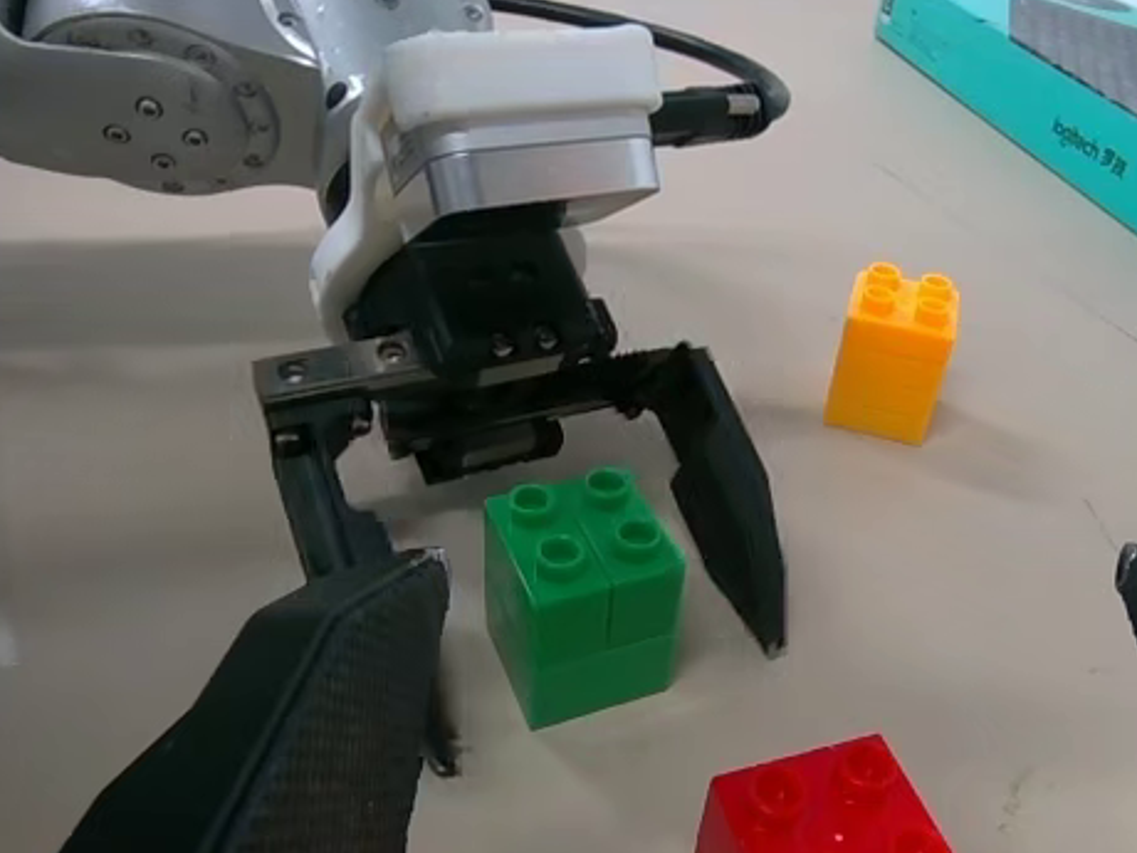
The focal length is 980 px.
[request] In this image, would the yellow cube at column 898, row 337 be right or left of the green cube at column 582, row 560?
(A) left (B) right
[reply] (B)
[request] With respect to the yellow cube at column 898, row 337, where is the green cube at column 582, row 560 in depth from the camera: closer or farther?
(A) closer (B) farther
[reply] (A)
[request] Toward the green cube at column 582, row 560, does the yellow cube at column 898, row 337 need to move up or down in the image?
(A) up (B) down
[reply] (B)
